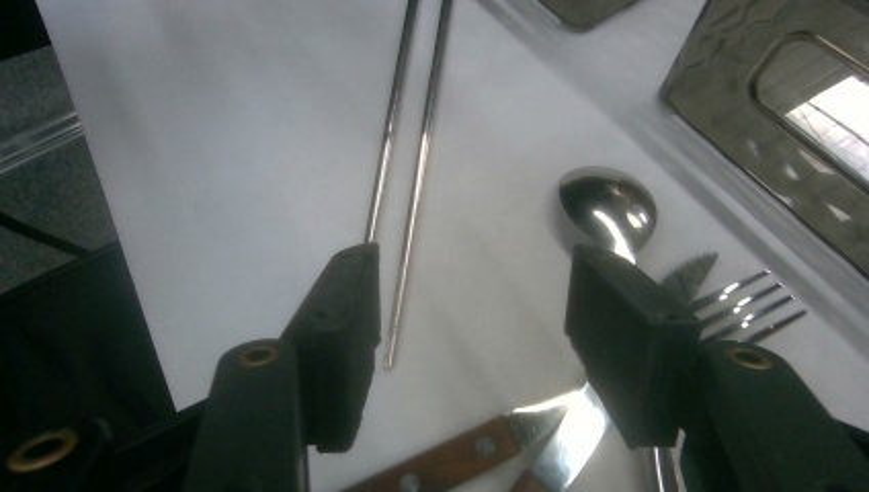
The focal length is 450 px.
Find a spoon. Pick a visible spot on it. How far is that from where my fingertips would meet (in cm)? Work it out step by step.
Where the fingertips would meet: pixel (469, 272), depth ≈ 11.2 cm
Spoon: pixel (607, 203), depth ≈ 18.1 cm
Forward = object depth - fingertip depth = 18.1 - 11.2 = 6.9 cm
Right of the fingertips ≈ 6.2 cm
Down from the fingertips ≈ -2.4 cm
Straight-line distance = sqrt(forward^2 + right^2 + down^2) = sqrt(6.9^2 + 6.2^2 + (-2.4)^2) = 9.6 cm
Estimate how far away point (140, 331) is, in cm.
24.4
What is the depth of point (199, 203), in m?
0.20
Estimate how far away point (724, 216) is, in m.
0.18
